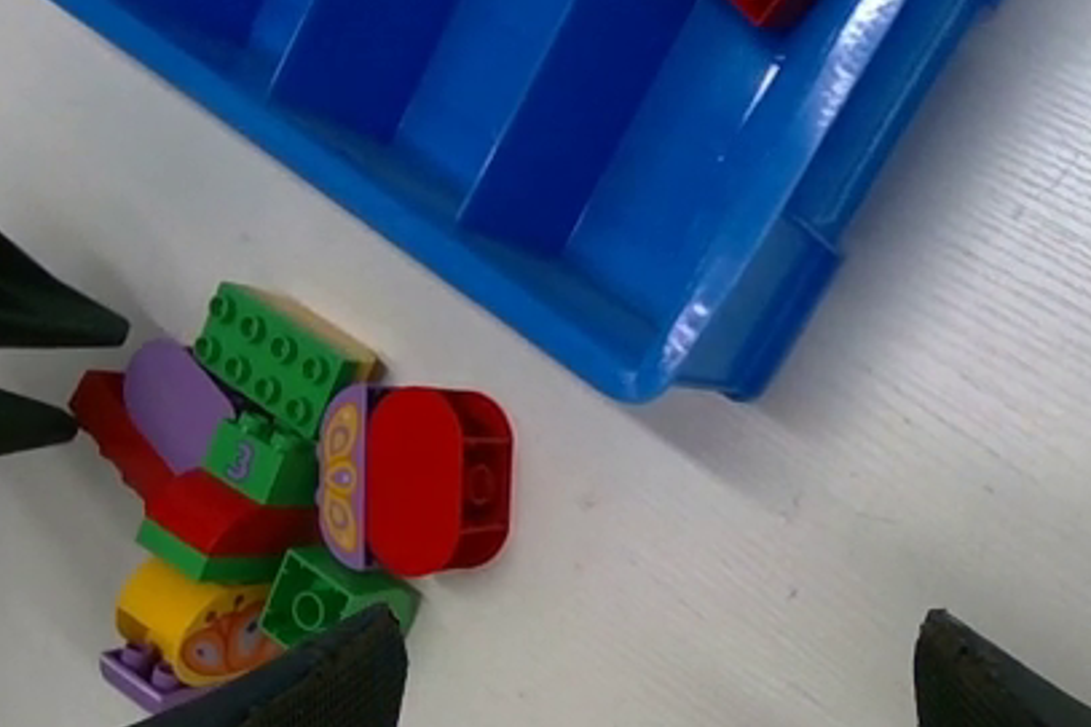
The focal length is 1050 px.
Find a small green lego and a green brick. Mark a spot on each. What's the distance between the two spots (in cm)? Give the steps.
Small green lego: pixel (167, 545), depth ≈ 34.9 cm
Green brick: pixel (255, 457), depth ≈ 35.7 cm
Gap in the image plane ≈ 4.0 cm
Depth gap = 35.7 − 34.9 = 0.8 cm
Total distance = √(gap in the image plane² + depth gap²) = √(4.0² + 0.8²) = 4.1 cm
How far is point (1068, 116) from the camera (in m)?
0.295
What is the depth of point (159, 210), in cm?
42.6
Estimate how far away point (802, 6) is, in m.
0.313
